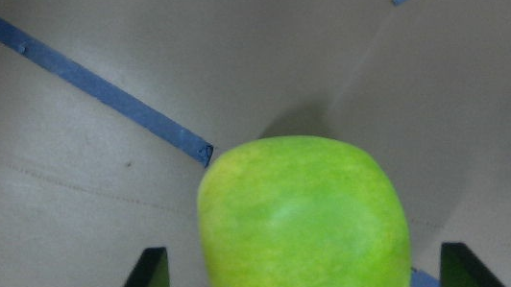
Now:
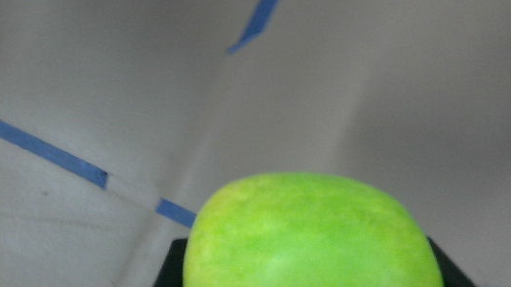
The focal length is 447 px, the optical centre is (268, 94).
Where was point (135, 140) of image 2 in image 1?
[255, 107]
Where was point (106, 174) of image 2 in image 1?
[211, 147]
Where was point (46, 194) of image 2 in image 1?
[129, 165]
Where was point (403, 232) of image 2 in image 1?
moved
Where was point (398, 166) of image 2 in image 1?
out of view
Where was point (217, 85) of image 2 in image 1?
[375, 45]
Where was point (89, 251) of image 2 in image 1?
[178, 241]
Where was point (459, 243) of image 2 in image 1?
out of view
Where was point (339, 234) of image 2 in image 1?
moved
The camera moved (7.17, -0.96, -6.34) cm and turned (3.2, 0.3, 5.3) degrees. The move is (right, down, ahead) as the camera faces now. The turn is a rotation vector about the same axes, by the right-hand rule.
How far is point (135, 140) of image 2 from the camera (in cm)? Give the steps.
Match in image 1: (255, 107)
Lens distortion: small
Without the rotation = (255, 107) rotated by (-3.2, -0.3, -5.3) degrees = (255, 133)
Parallax in x = 255 - 135 = 120 px
Pixels from centre = 255 - 268 = -13 px
Depth = (focal length * move right - pixels from centre * move ahead) / parallax = (447 * 7.17 - (-13) * (-6.34)) / 120 = (3204.99 - 82.42) / 120 = 3122.57 / 120 = 26.0 cm
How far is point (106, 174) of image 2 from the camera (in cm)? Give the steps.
Match in image 1: (211, 147)
Lens distortion: small
Without the rotation = (211, 147) rotated by (-3.2, -0.3, -5.3) degrees = (214, 178)
Parallax in x = 214 - 106 = 108 px
Pixels from centre = 214 - 268 = -54 px
Depth = (focal length * move right - pixels from centre * move ahead) / parallax = (447 * 7.17 - (-54) * (-6.34)) / 108 = (3204.99 - 342.36) / 108 = 2862.63 / 108 = 26.5 cm
